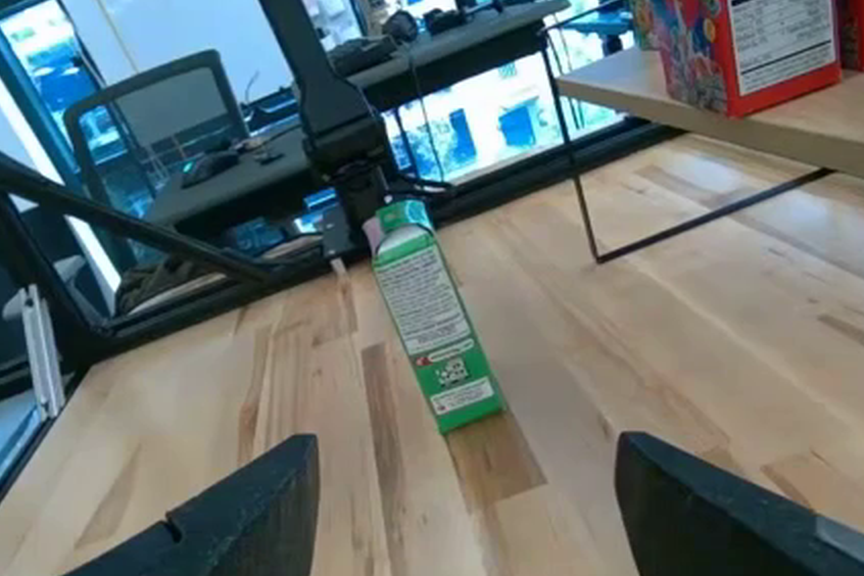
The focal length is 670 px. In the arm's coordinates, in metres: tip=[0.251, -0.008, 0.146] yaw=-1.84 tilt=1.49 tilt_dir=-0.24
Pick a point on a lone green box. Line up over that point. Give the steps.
Lone green box: pixel (432, 346)
Spot straight below the gripper: below the image
Offset right in the image ≈ -0.033 m
Offset up in the image ≈ 0.247 m
Image right, in the arm's axes = (cos(yaw), sin(yaw)) = (cos(-1.84), sin(-1.84)) = (-0.266, -0.964)
Image up, in the arm's axes = (-sin(yaw), cos(yaw)) = (0.964, -0.266)
Move = offset right × image right + offset up × image up = -0.033 × (-0.266, -0.964) + 0.247 × (0.964, -0.266) = (0.247, -0.034) m
Target = tip + move = (0.251, -0.008) + (0.247, -0.034) = (0.498, -0.042) m
Distance to move = √(0.247² + (-0.034)²) = 0.249 m
Lined up already (within 0.02 m)? 0.249 ≥ 0.02, so no
